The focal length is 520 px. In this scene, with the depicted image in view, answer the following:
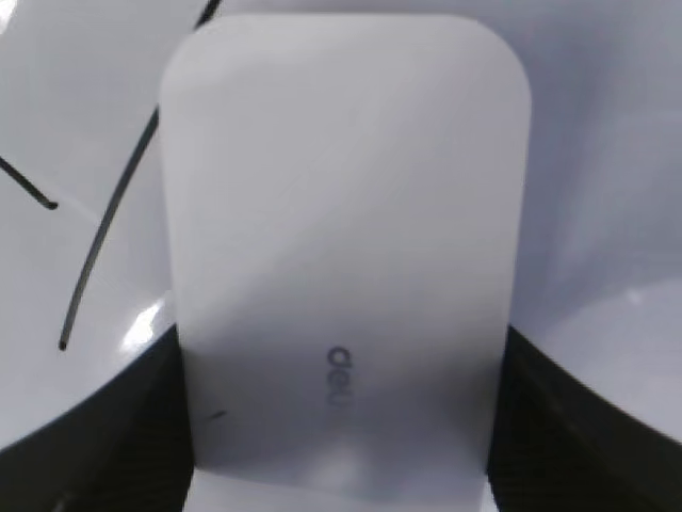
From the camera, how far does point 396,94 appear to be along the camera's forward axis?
0.273 ft

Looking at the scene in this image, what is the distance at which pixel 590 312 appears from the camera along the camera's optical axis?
14.6cm

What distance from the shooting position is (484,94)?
0.271 feet

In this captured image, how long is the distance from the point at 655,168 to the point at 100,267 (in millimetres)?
151

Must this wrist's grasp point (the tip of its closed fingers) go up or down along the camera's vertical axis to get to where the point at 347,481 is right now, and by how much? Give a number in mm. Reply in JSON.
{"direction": "down", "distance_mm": 24}

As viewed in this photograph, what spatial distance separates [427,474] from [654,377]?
0.09m

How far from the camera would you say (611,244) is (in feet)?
0.45

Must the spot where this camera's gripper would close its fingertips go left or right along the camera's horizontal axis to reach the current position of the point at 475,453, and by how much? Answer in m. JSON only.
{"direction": "right", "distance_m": 0.027}

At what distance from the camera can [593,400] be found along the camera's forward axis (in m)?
0.08

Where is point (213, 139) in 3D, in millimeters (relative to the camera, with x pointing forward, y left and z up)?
(87, 22, 16)

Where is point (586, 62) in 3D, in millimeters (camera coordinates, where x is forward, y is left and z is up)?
(122, -56, 40)

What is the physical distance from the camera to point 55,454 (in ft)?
0.23

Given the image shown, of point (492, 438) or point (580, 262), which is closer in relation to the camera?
point (492, 438)

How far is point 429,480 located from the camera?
0.10m

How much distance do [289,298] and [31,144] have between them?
0.09m

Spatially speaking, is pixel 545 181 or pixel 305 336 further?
pixel 545 181

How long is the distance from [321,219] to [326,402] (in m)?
0.04

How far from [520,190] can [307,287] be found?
0.04 meters

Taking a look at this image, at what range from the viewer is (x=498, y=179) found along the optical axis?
86mm

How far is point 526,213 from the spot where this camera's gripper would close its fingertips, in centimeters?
6.0

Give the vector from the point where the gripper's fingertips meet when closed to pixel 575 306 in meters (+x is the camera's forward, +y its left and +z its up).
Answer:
(0.024, -0.065, 0.006)

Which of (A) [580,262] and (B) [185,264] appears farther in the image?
(A) [580,262]

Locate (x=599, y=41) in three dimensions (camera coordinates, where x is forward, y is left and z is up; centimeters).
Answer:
(12.0, -5.8, 4.5)

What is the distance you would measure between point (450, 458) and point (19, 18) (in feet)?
0.46

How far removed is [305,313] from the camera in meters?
0.10
